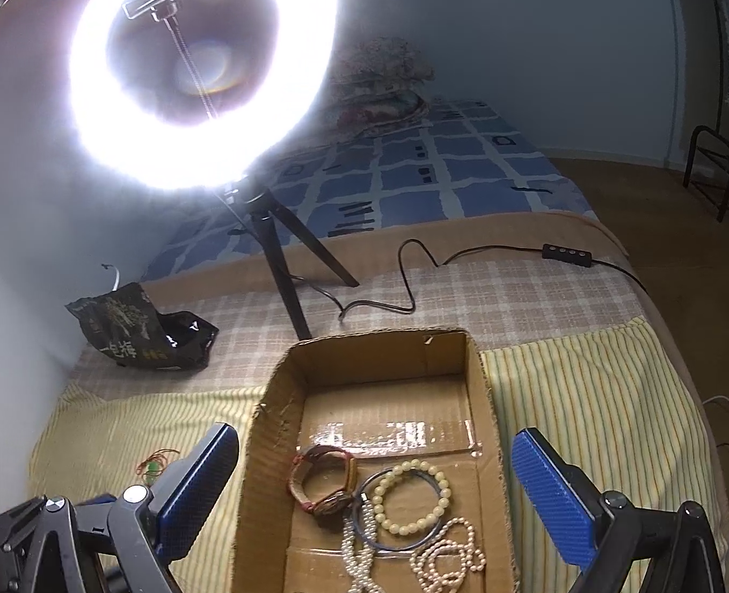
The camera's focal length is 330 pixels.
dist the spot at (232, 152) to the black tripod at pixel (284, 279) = 14.7 centimetres.
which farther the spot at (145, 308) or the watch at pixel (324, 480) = The spot at (145, 308).
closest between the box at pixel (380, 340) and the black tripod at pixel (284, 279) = The box.
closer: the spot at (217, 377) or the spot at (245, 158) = The spot at (245, 158).
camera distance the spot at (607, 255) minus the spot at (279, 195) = -40.9 centimetres.
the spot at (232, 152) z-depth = 26.7 centimetres.
